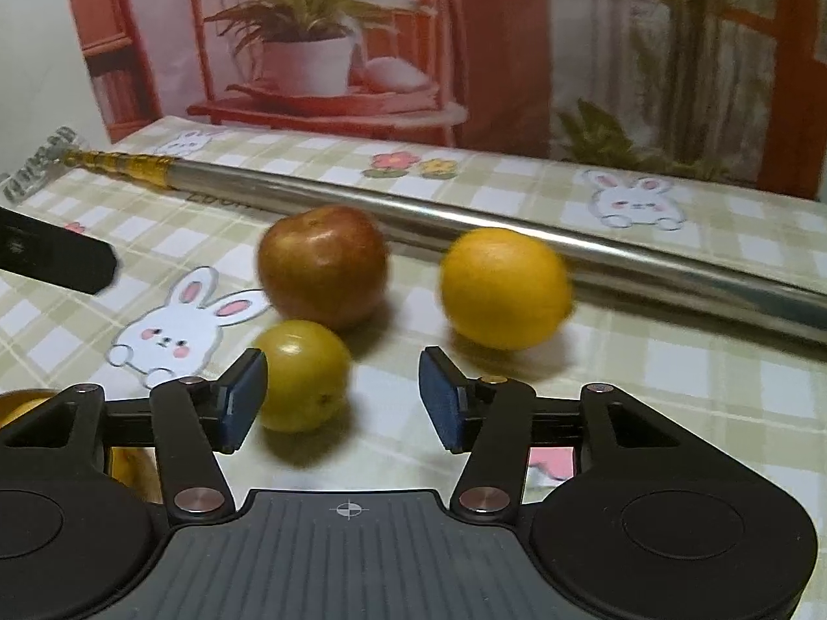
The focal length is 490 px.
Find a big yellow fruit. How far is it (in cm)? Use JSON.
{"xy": [504, 281], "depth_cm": 19.6}
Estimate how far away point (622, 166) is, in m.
0.527
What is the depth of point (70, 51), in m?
1.132
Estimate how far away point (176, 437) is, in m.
0.076
